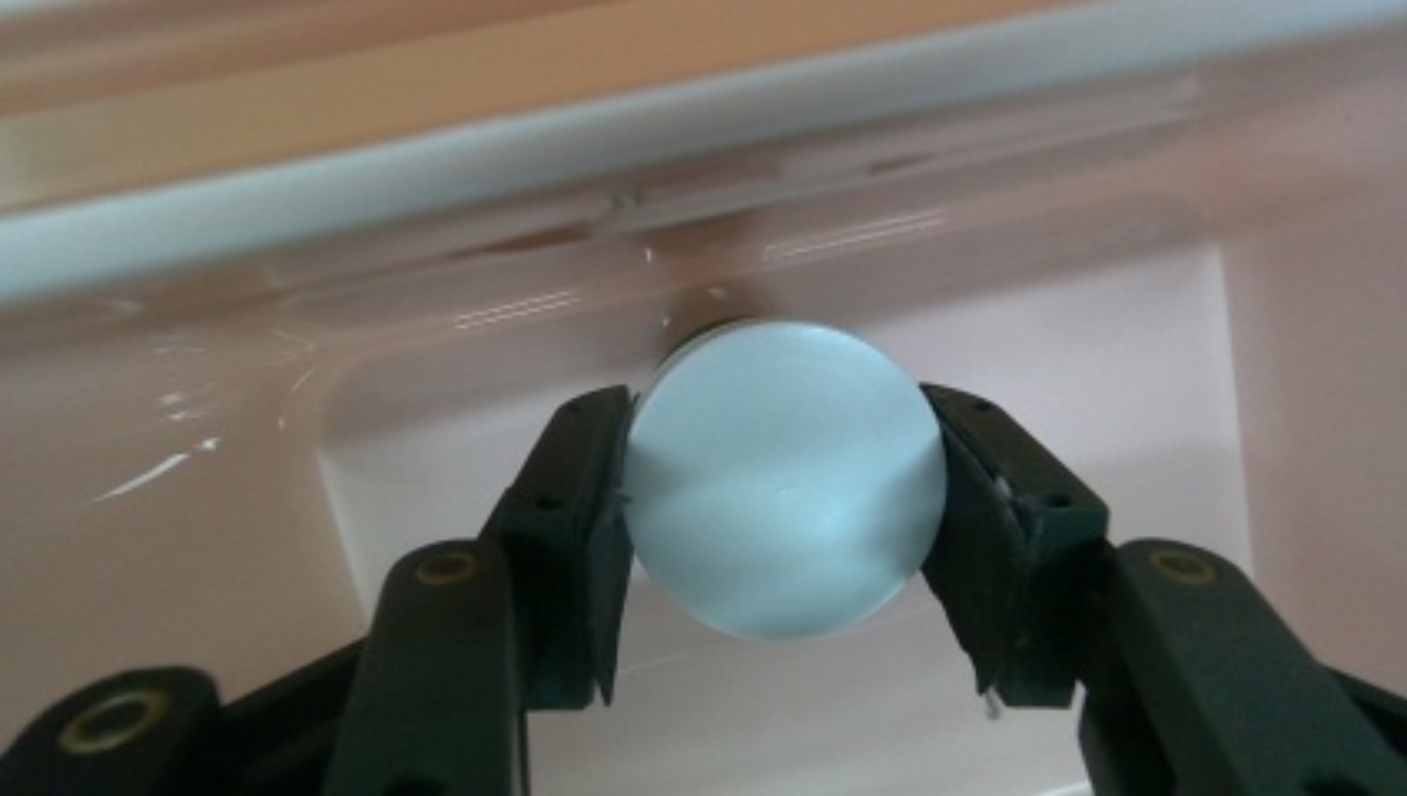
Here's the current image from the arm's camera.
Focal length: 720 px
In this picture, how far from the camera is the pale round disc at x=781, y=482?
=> ~86 mm.
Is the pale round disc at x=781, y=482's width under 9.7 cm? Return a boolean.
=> True
